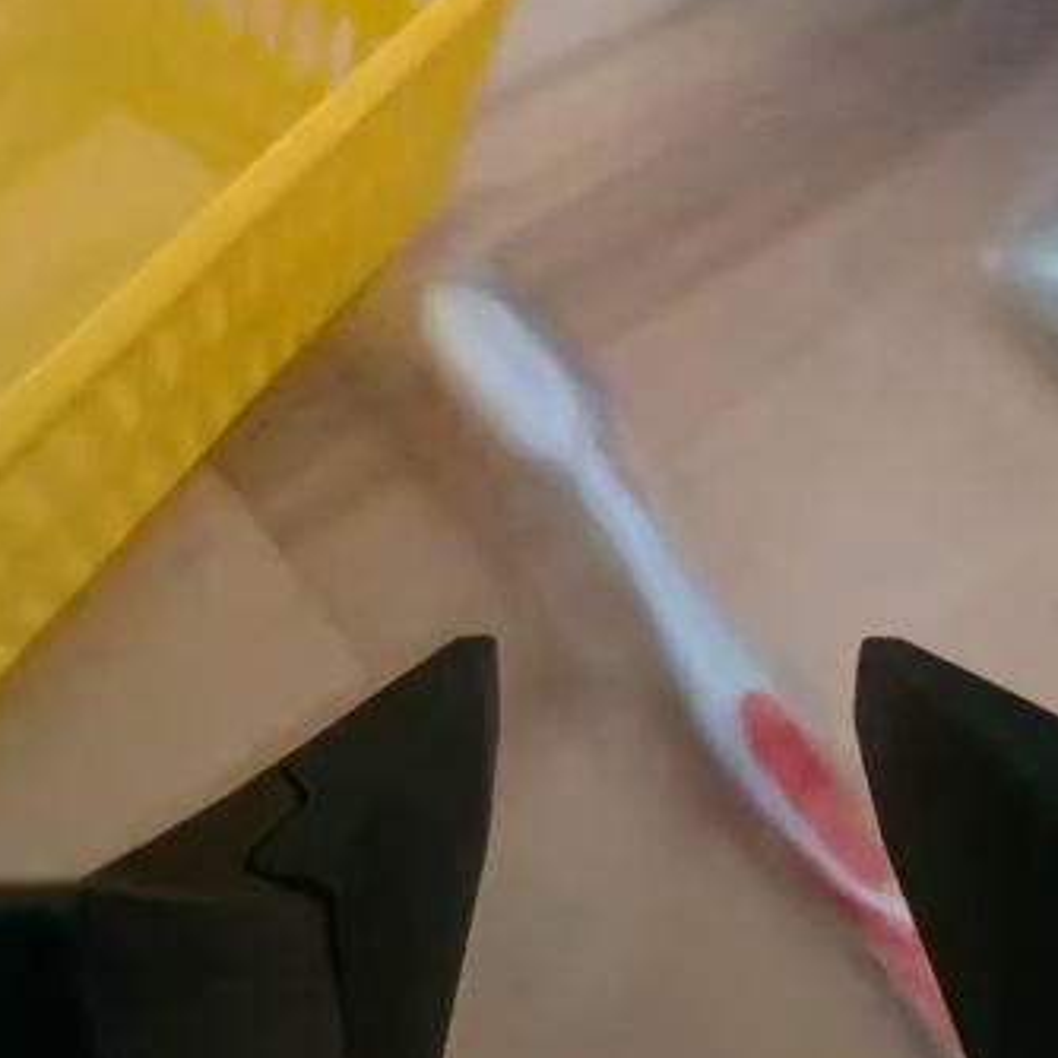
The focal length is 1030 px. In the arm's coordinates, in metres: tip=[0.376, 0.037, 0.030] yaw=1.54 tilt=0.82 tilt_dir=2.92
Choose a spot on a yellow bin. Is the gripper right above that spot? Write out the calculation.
Yellow bin: pixel (1, 175)
Going straight down, the gripper lands at: (617, 762)
Error right in the image ≈ -0.098 m
Error up in the image ≈ 0.085 m
Image right, in the arm's axes = (cos(yaw), sin(yaw)) = (cos(1.54), sin(1.54)) = (0.031, 1.000)
Image up, in the arm's axes = (-sin(yaw), cos(yaw)) = (-1.000, 0.031)
Move = error right × image right + error up × image up = -0.098 × (0.031, 1.000) + 0.085 × (-1.000, 0.031) = (-0.088, -0.095) m
Goal = tip + move = (0.376, 0.037) + (-0.088, -0.095) = (0.288, -0.058) m
Distance to move = √((-0.088)² + (-0.095)²) = 0.129 m
Lined up (within 0.02 m)? 0.129 ≥ 0.02, so no
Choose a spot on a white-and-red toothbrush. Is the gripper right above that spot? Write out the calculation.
White-and-red toothbrush: pixel (514, 381)
Going straight down, the gripper lands at: (617, 762)
Error right in the image ≈ -0.017 m
Error up in the image ≈ 0.058 m
Image right, in the arm's axes = (cos(yaw), sin(yaw)) = (cos(1.54), sin(1.54)) = (0.031, 1.000)
Image up, in the arm's axes = (-sin(yaw), cos(yaw)) = (-1.000, 0.031)
Move = error right × image right + error up × image up = -0.017 × (0.031, 1.000) + 0.058 × (-1.000, 0.031) = (-0.059, -0.015) m
Goal = tip + move = (0.376, 0.037) + (-0.059, -0.015) = (0.317, 0.022) m
Distance to move = √((-0.059)² + (-0.015)²) = 0.061 m
Lined up (within 0.02 m)? 0.061 ≥ 0.02, so no
